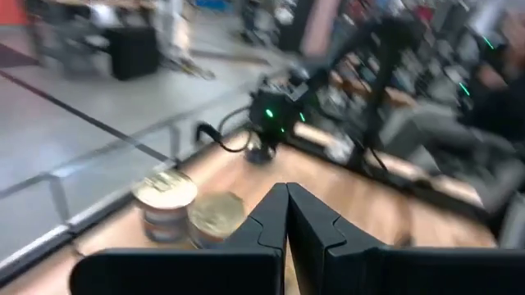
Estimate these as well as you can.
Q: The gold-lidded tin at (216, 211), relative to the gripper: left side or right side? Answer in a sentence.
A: I'm going with left.
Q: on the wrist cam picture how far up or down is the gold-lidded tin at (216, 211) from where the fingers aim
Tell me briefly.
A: Around 0.162 m down, I think.
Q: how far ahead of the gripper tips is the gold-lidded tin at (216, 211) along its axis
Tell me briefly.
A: 0.236 m ahead.
